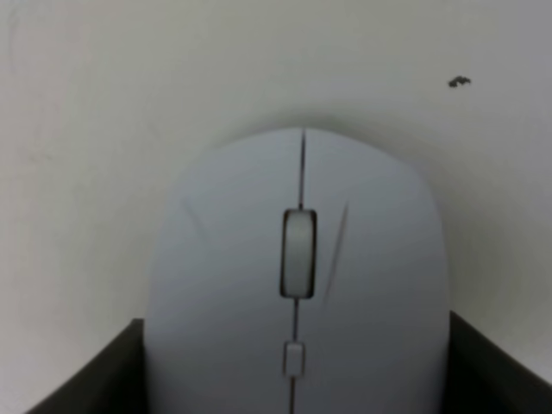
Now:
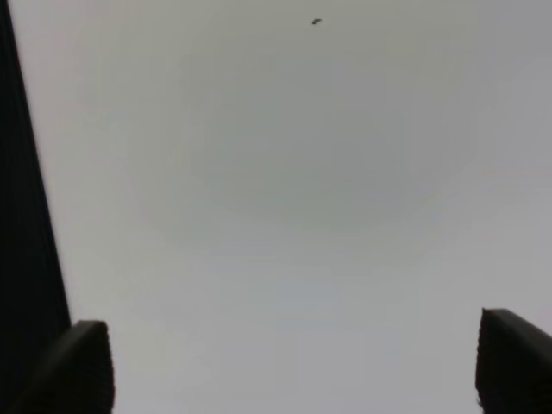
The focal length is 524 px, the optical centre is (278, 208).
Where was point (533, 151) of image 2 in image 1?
out of view
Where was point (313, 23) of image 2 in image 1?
[458, 82]
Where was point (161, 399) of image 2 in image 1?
out of view
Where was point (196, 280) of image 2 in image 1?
out of view
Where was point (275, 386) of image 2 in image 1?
out of view
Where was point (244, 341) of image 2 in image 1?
out of view
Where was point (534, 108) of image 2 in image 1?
out of view
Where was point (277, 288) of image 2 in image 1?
out of view
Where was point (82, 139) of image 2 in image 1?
out of view
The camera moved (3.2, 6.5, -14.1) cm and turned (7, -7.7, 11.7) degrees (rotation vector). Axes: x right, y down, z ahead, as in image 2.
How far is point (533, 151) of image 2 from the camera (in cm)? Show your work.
In image 1: out of view, so can't triangulate
Estimated depth ≈ 24.9 cm
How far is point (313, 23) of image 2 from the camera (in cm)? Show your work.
In image 1: (458, 82)
Lens distortion: small
With the camera's turn undone = (458, 82) rotated by (-7, 7.7, -11.7) degrees = (510, 101)
Parallax in x = 510 − 313 = 197 px
Pixels from centre = 510 − 278 = 232 px
Depth = (focal length × move right − pixels from centre × move ahead) / parallax = (524 × 3.2 − 232 × (-14.1)) / 197 = (1676.8 − (-3271.2)) / 197 = 4948 / 197 = 25.1 cm
